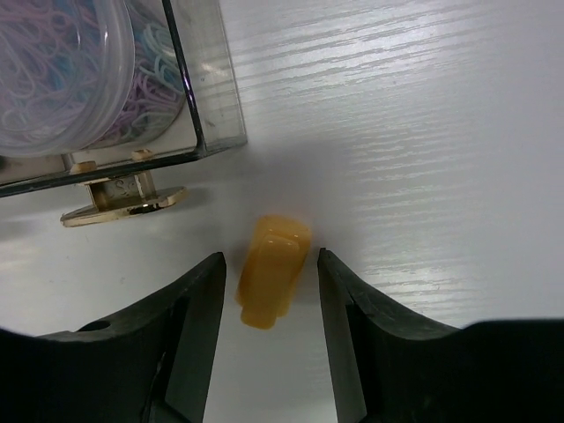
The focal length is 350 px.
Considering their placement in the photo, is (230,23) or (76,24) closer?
(76,24)

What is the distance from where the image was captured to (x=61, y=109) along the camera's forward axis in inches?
3.48

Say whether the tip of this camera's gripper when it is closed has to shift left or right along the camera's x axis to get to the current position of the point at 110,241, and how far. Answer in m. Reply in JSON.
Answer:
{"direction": "left", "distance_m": 0.071}

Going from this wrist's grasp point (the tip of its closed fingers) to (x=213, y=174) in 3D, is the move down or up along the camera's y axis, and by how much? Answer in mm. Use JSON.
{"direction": "up", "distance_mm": 35}

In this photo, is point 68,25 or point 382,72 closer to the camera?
point 68,25

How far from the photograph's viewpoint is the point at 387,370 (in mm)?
54

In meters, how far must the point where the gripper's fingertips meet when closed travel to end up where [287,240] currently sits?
0.015

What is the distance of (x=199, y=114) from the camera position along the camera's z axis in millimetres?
82

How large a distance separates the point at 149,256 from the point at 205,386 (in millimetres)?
65

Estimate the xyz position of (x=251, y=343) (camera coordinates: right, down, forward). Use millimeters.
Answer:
(-15, 60, 161)

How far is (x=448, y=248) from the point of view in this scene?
0.144 m

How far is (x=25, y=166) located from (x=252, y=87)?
10.3 cm

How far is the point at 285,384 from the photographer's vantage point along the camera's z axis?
6.50 inches

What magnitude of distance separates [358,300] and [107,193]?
3.32 inches

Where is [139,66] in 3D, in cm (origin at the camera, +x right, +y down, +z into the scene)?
(-4.2, -4.3, 10.2)

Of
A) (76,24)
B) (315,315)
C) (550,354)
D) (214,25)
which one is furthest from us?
(315,315)

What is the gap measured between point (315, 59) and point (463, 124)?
0.062 meters

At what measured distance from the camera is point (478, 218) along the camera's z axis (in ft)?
0.460

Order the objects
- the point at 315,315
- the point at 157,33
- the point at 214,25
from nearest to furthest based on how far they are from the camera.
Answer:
the point at 157,33 → the point at 214,25 → the point at 315,315

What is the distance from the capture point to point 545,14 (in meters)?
0.122

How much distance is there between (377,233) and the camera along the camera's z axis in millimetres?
144

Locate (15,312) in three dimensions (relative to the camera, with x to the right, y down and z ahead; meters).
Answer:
(-0.129, 0.047, 0.165)

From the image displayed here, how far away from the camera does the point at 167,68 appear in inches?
4.53

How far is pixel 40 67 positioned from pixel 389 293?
0.144m

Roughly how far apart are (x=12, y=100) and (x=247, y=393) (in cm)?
15.0

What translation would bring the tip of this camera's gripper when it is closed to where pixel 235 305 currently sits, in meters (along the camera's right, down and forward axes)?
(-0.016, 0.022, 0.008)

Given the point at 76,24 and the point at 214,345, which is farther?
the point at 214,345
